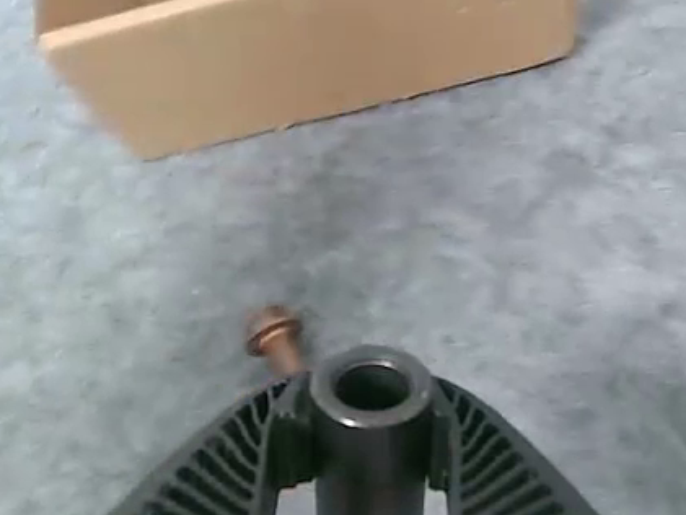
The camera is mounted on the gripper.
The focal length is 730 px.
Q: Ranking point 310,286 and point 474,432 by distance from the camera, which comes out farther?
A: point 310,286
